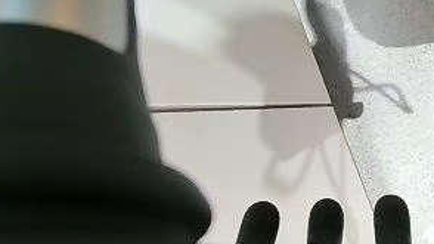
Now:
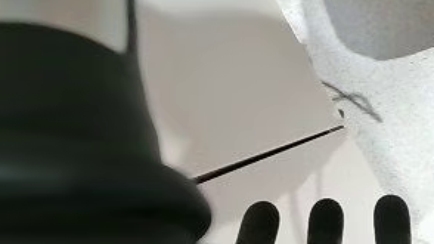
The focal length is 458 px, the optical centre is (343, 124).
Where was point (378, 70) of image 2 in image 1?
[376, 57]
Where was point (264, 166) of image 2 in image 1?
[222, 113]
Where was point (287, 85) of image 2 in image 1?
[272, 48]
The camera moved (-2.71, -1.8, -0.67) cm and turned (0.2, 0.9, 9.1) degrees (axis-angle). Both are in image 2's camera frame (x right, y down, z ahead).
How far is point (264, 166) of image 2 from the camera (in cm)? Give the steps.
Match in image 1: (222, 113)
Lens distortion: small
Corrected for the turn = (222, 113) rotated by (-0.2, -0.9, -9.1) degrees = (214, 134)
Disparity in x = 214 - 264 = -50 px
Pixels from centre = 214 - 343 = -129 px
Depth = (focal length × move right - pixels from centre × move ahead) / disparity = (458 × (-2.71) - (-129) × (-0.67)) / (-50) = (-1241.18 - 86.43) / (-50) = -1327.61 / (-50) = 26.6 cm
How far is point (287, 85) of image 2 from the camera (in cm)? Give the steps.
Match in image 1: (272, 48)
Lens distortion: small
Corrected for the turn = (272, 48) rotated by (-0.2, -0.9, -9.1) degrees = (254, 62)
Disparity in x = 254 - 287 = -33 px
Pixels from centre = 254 - 343 = -89 px
Depth = (focal length × move right - pixels from centre × move ahead) / disparity = (458 × (-2.71) - (-89) × (-0.67)) / (-33) = (-1241.18 - 59.63) / (-33) = -1300.81 / (-33) = 39.4 cm
